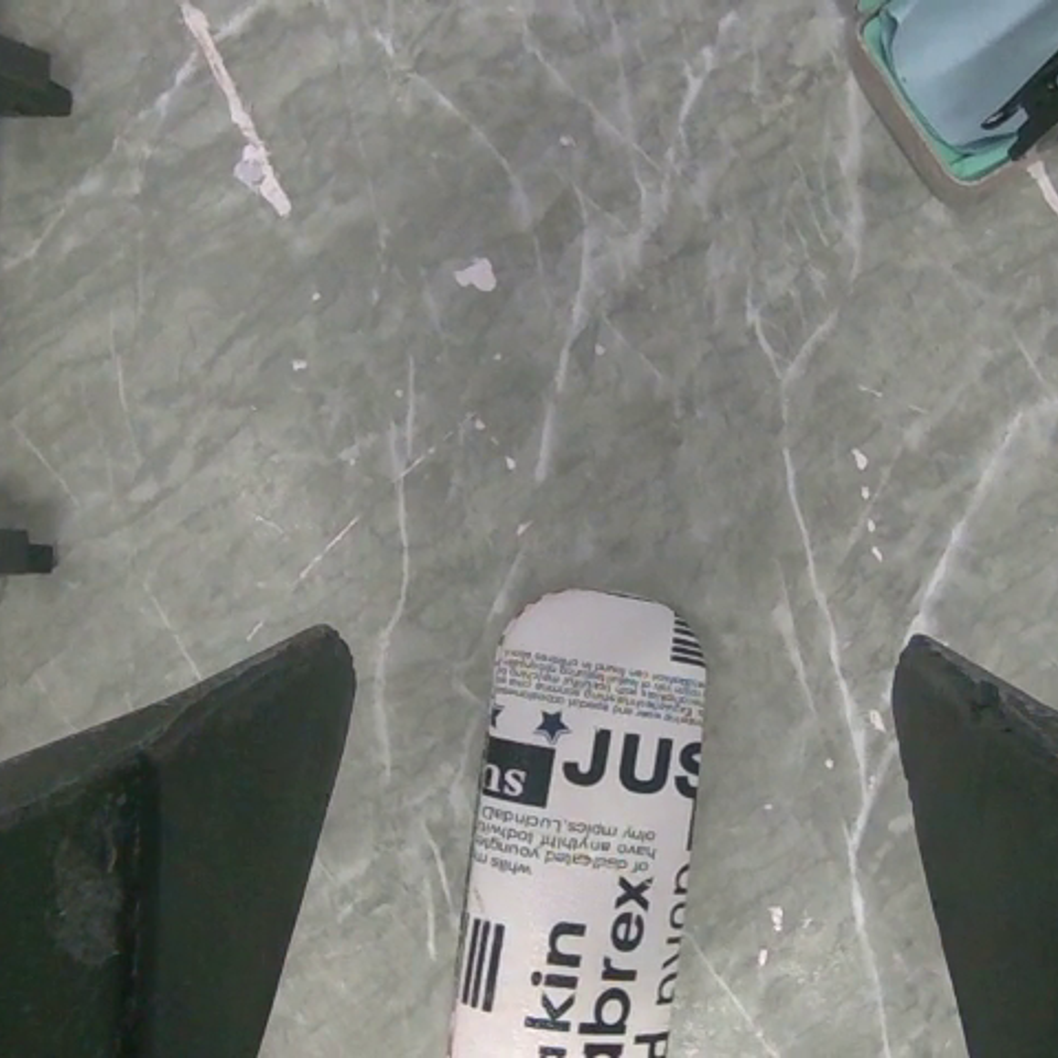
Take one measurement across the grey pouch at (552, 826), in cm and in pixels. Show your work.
True size: about 6.0 cm
Edge pixels: (475, 818), (689, 842)
Size in the image = sqrt((689 - 475)^2 + (842 - 818)^2) = 215 px
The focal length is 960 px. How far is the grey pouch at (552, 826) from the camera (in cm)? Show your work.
Distance = focal length * true size / size in the image = 960 * 6.0 / 215 = 26.8 cm
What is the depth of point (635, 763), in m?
0.262
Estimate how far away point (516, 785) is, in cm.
25.7
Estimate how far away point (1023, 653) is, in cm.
30.1
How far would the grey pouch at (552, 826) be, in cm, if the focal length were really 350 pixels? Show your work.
Distance = focal length * true size / size in the image = 350 * 6.0 / 215 = 9.8 cm
